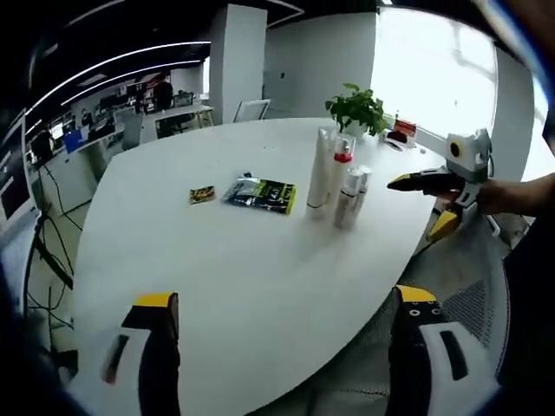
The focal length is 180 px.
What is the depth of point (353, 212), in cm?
34.2
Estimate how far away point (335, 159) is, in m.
0.33
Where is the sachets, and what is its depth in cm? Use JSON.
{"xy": [260, 194], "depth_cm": 43.0}
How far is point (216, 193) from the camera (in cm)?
43.0
